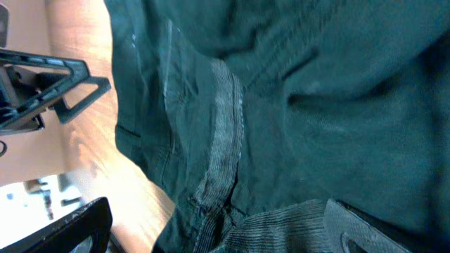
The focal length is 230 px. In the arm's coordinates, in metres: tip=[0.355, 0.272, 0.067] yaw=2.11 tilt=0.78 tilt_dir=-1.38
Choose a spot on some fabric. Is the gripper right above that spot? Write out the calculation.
Fabric: at (223, 91)
Where the gripper would land: (283, 174)
Offset right in the image ≈ -0.046 m
Offset up in the image ≈ 0.046 m
Image right, in the arm's axes = (cos(yaw), sin(yaw)) = (cos(2.11), sin(2.11)) = (-0.513, 0.858)
Image up, in the arm's axes = (-sin(yaw), cos(yaw)) = (-0.858, -0.513)
Move = offset right × image right + offset up × image up = -0.046 × (-0.513, 0.858) + 0.046 × (-0.858, -0.513) = (-0.016, -0.063) m
Target = tip + move = (0.355, 0.272) + (-0.016, -0.063) = (0.339, 0.209) m
Length of the move = √((-0.016)² + (-0.063)²) = 0.065 m
Lined up (within 0.02 m)? 0.065 ≥ 0.02, so no
